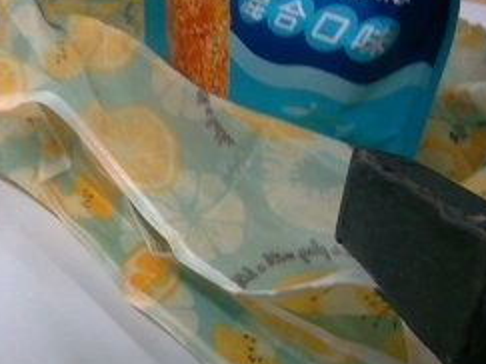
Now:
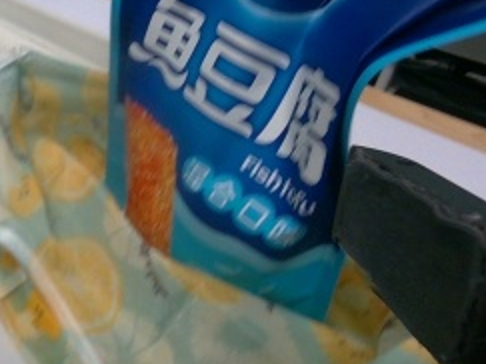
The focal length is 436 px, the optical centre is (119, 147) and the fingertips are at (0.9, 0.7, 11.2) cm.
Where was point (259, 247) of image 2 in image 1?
[337, 69]
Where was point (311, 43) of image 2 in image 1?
out of view
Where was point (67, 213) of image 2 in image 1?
[109, 83]
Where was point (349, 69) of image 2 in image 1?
out of view
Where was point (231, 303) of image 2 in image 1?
[307, 139]
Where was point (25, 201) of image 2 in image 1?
[64, 64]
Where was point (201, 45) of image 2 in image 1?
out of view
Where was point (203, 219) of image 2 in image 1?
[266, 56]
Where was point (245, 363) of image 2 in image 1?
[329, 201]
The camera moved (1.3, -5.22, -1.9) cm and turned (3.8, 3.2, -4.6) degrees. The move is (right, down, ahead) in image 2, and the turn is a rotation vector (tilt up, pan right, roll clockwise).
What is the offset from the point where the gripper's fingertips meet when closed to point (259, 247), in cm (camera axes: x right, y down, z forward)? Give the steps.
Match in image 1: (337, 69)
Lens distortion: small
Corrected for the turn = (337, 69) rotated by (-3.8, -3.2, 4.6) degrees = (310, 116)
Shift in y = 116 − 247 = -131 px
Pixels from centre = 116 − 147 = -31 px
Depth = (focal length × move down − pixels from centre × move ahead) / shift = (436 × (-5.22) − (-31) × (-1.9)) / (-131) = (-2275.92 − 58.9) / (-131) = -2334.82 / (-131) = 17.8 cm
Right of the camera = (x − centre x) × depth / focal length = (259 − 119) × 17.8 / 436 = 5.7 cm
Down from the camera = (y − centre y) × depth / focal length = (247 − 147) × 17.8 / 436 = 4.1 cm
From the fingertips = (right, down, depth) − fingertips = (5.7, 4.1, 17.8) − (0.9, 0.7, 11.2) = (4.8, 3.4, 6.6) cm
Between the fingers? no
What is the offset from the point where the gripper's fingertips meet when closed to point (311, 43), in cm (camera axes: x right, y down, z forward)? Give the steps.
Match in image 1: out of view, so can't triangulate
Depth ≈ 15.6 cm
Right of the camera = (x − centre x) × depth / focal length = (311 − 119) × 15.6 / 436 = 6.9 cm
Down from the camera = (y − centre y) × depth / focal length = (43 − 147) × 15.6 / 436 = -3.7 cm
From the fingertips = (right, down, depth) − fingertips = (6.9, -3.7, 15.6) − (0.9, 0.7, 11.2) = (6.0, -4.4, 4.4) cm
Between the fingers? no
